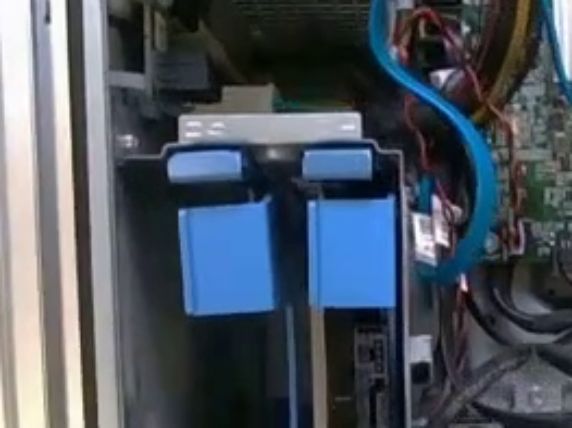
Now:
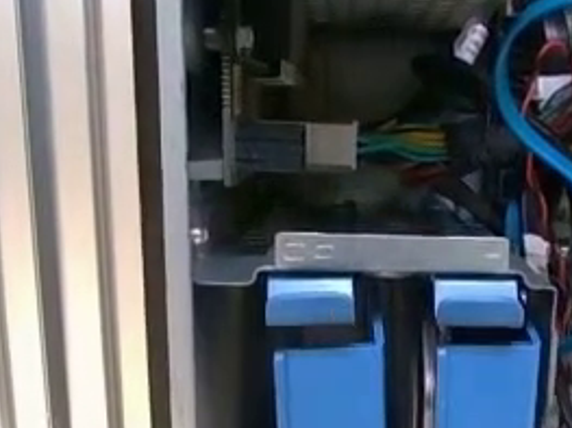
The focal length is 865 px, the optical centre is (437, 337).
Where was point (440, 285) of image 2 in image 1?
[309, 152]
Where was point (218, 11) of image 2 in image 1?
out of view
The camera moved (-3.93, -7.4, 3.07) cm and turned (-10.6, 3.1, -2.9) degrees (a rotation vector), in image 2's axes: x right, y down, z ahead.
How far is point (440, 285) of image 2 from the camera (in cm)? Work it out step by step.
In image 1: (309, 152)
Lens distortion: small
Without the rotation = (309, 152) rotated by (10.6, -3.1, 2.9) degrees = (266, -35)
Disparity in y = -35 - 285 = -320 px
Pixels from centre = -35 - 337 = -372 px
Depth = (focal length * move down - pixels from centre * move ahead) / disparity = (865 * (-7.4) - (-372) * 3.07) / (-320) = (-6401 - (-1142.04)) / (-320) = -5258.96 / (-320) = 16.4 cm
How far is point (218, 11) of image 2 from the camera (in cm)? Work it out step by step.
In image 1: out of view, so can't triangulate
Depth ~ 16.3 cm
